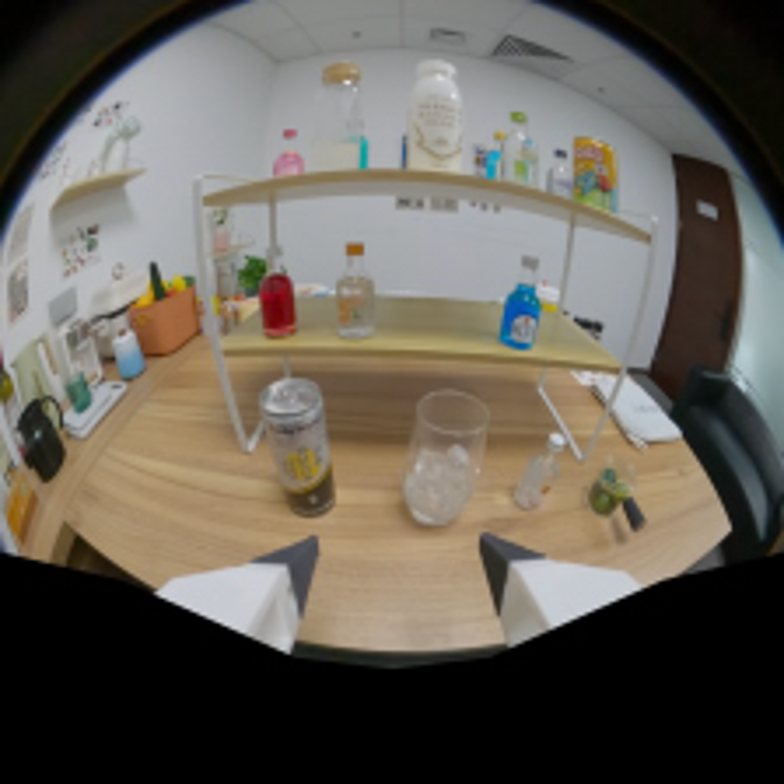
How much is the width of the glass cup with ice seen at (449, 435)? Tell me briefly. Close to 6.1cm.
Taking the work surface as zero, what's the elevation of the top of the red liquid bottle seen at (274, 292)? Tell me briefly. Its top is 24.2cm up.
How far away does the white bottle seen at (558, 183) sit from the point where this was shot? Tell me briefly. Around 27.8cm.
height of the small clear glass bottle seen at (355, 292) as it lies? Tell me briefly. It stands 24.6cm high.
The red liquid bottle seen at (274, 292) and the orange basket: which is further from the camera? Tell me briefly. I think the orange basket.
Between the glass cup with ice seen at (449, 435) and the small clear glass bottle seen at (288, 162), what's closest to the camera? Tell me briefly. the glass cup with ice
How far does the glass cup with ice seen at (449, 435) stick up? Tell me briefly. It stands 13.4cm high.
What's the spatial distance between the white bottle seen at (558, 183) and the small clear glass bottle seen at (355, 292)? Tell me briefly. It comes to 30.7cm.
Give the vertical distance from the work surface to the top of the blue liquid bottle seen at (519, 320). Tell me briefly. Its top is 25.3cm up.
